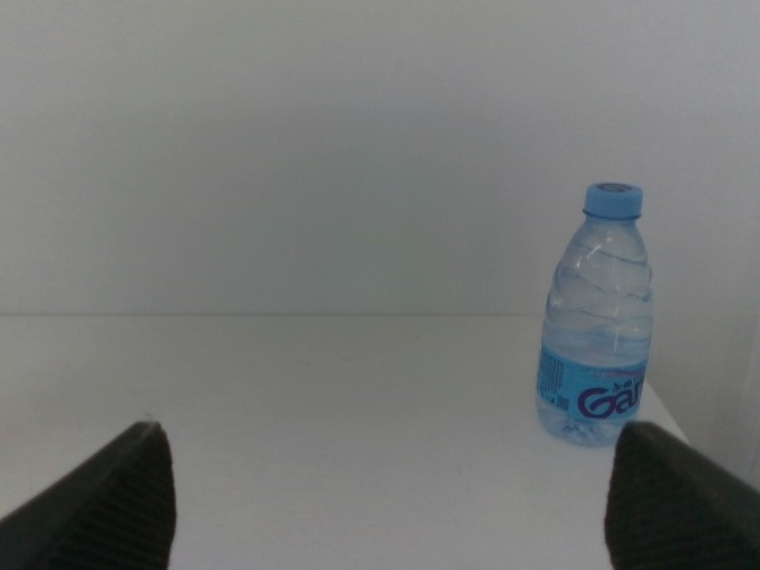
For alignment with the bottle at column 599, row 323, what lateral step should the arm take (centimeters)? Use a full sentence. Lining my fingers up with the bottle at column 599, row 323 takes a sideways move of 14.1 cm to the right.
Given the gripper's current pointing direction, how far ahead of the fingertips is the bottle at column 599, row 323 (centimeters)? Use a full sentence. The forward offset of the bottle at column 599, row 323 from the gripper's fingertips along the gripper's axis is 30.2 cm.
